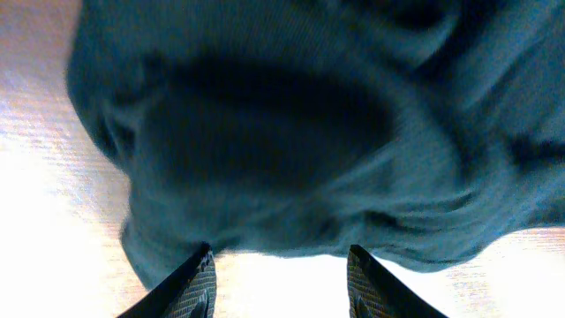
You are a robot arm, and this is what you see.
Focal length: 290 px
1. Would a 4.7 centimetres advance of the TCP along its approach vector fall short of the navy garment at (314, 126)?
Nope.
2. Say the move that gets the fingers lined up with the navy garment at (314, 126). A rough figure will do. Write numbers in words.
One centimetre to the right; four centimetres up.
